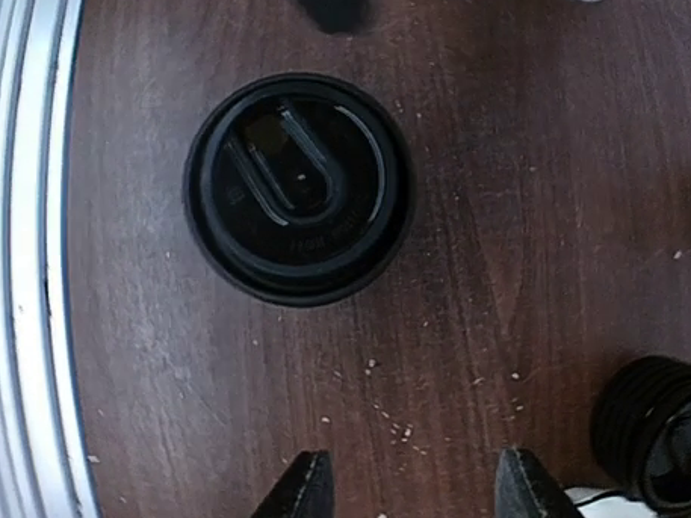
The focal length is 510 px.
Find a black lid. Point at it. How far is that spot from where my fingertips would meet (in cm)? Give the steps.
Where the fingertips would meet: pixel (415, 477), depth ≈ 9.2 cm
Black lid: pixel (300, 172), depth ≈ 17.7 cm
Ahead = object depth − fingertip depth = 17.7 − 9.2 = 8.5 cm
Right of the fingertips ≈ -3.9 cm
Down from the fingertips ≈ -6.5 cm
Straight-line distance = √(ahead² + right² + down²) = √(8.5² + (-3.9)² + (-6.5)²) = 11.4 cm
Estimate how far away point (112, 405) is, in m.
0.258
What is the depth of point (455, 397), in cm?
29.6
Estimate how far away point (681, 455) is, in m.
0.249
